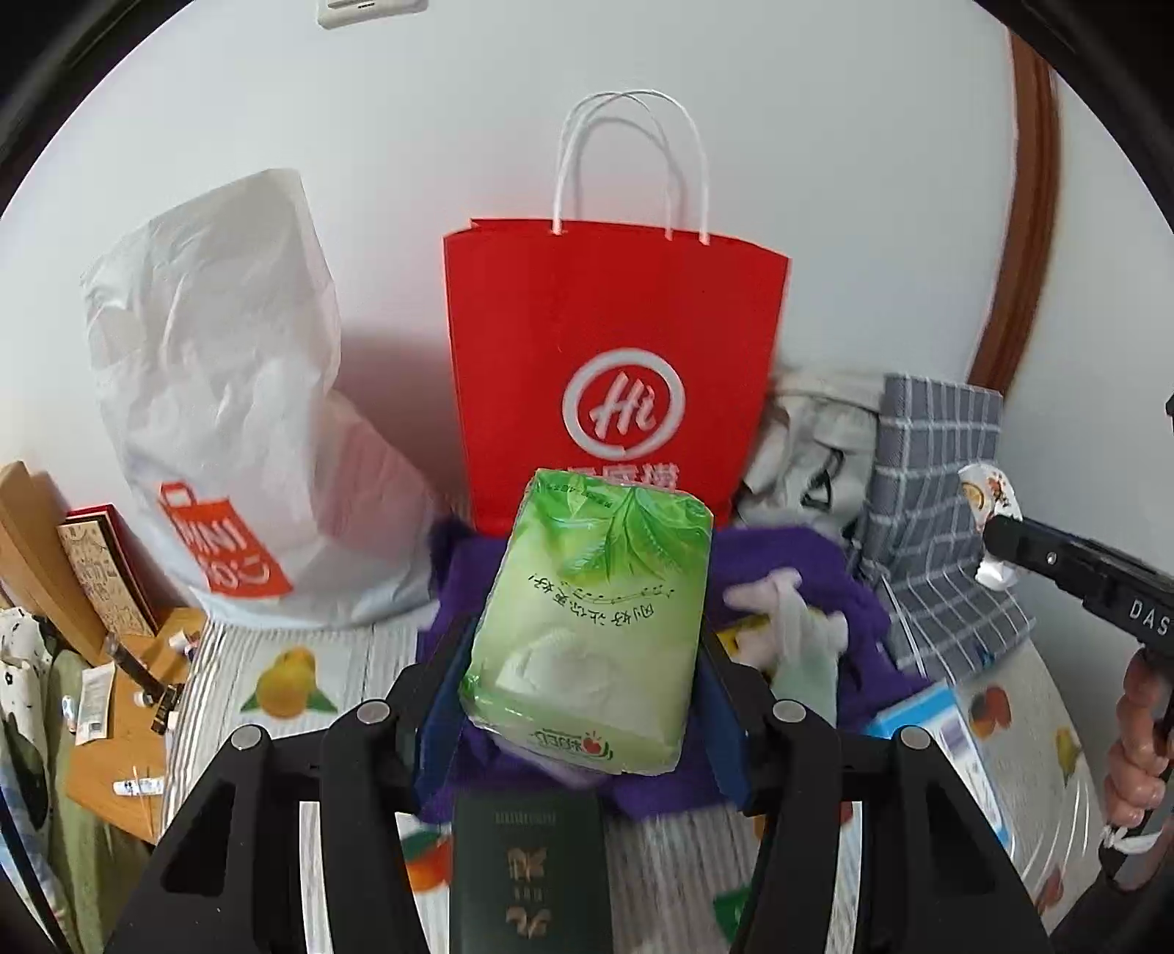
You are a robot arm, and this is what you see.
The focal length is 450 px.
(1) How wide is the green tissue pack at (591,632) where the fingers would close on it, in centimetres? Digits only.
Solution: 5.2
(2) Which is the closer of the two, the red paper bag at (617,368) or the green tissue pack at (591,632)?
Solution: green tissue pack
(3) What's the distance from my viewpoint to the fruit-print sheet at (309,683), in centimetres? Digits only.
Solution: 28.3
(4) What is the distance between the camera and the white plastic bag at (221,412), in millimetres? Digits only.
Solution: 170
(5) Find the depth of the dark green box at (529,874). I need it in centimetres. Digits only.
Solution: 16.4
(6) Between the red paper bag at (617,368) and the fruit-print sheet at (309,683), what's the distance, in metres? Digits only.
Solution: 0.323
